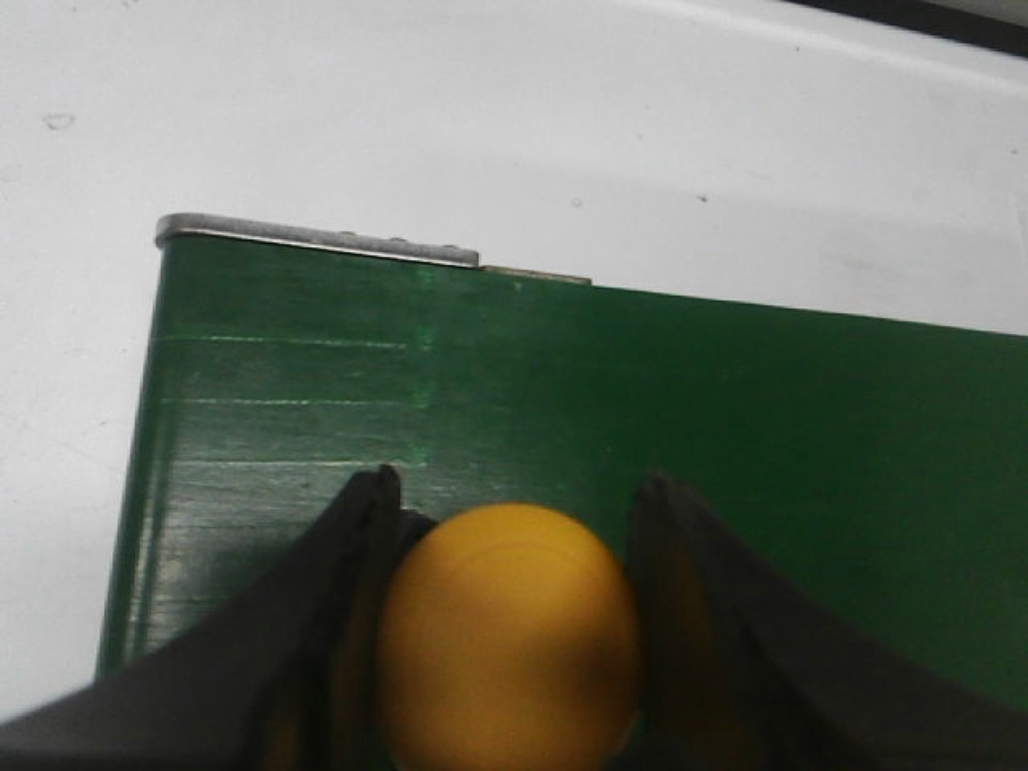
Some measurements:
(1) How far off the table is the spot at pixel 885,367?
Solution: Its height is 3 in.
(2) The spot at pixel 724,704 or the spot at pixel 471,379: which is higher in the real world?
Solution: It's the spot at pixel 724,704.
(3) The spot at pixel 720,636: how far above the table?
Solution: Its height is 7 in.
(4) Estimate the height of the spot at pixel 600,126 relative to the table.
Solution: It's 0 in up.
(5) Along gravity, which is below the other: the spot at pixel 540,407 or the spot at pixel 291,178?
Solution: The spot at pixel 291,178 is lower.
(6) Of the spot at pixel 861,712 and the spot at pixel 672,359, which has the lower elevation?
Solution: It's the spot at pixel 672,359.
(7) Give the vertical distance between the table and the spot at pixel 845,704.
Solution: It's 8 in up.
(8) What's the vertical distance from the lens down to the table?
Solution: The camera is at 10 in.
